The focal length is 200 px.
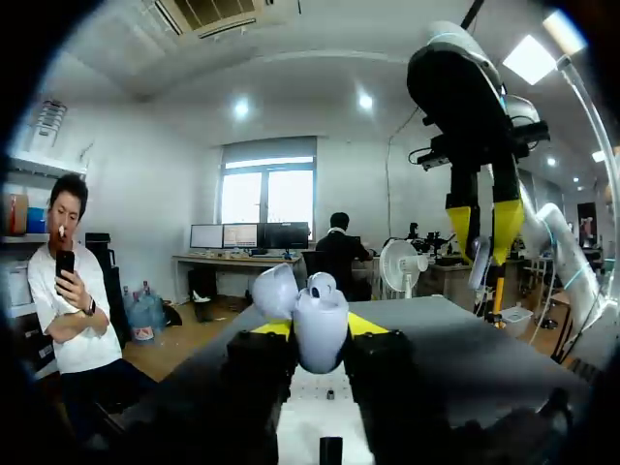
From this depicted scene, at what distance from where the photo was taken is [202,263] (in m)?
2.75

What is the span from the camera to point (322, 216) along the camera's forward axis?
2.94 metres

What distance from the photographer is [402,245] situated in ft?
4.03

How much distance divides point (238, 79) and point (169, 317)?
2703 mm

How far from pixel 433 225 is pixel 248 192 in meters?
2.89

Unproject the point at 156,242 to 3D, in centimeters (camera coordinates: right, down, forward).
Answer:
(-207.8, 7.2, 199.6)

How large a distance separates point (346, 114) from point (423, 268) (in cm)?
227.2

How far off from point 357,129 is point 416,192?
126.7 centimetres

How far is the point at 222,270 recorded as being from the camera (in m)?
2.90

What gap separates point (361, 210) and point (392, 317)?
246.7cm

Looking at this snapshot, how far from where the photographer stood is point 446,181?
2600mm

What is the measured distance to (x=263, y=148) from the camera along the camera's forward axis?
118.33 inches

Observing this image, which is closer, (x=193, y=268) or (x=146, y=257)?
(x=146, y=257)

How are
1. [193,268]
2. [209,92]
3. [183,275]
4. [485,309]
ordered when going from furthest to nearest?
[193,268]
[183,275]
[209,92]
[485,309]

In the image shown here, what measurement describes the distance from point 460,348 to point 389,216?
2.67m

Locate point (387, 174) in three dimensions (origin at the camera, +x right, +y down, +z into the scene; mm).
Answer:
(1021, -924, 2814)

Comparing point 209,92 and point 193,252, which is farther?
point 193,252

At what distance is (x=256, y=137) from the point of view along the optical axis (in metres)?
2.81

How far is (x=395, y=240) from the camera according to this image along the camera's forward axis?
123.5cm

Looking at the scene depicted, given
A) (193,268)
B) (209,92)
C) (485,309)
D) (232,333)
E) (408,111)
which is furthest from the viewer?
(193,268)

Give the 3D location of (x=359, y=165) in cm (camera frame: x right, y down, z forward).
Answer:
(61.0, -107.8, 288.7)

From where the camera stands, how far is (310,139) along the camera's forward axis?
2948 millimetres

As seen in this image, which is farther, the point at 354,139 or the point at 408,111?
the point at 354,139
